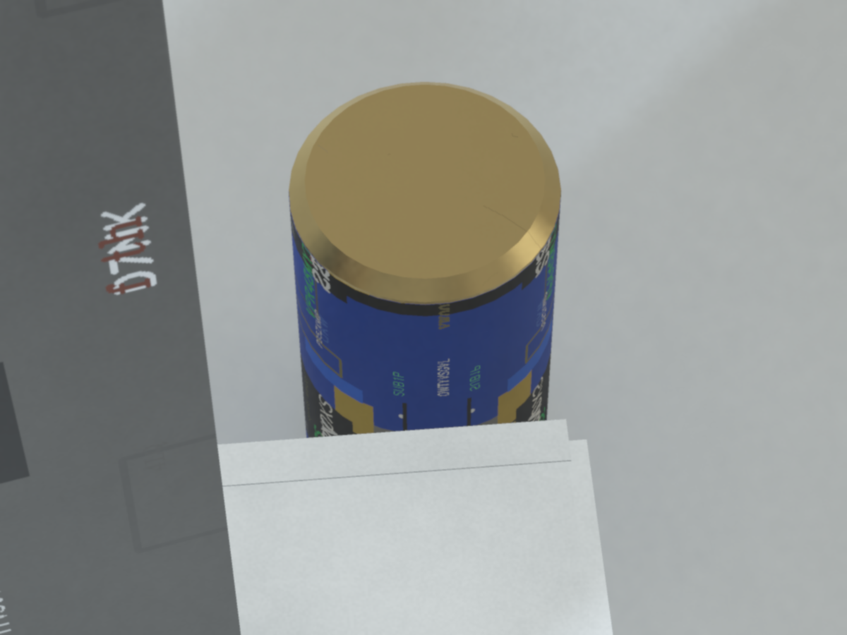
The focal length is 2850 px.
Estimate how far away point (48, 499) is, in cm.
37.5
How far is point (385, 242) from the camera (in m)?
0.678
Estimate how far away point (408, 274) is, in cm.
67.3
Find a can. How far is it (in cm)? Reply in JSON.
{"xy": [424, 262], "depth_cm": 67.5}
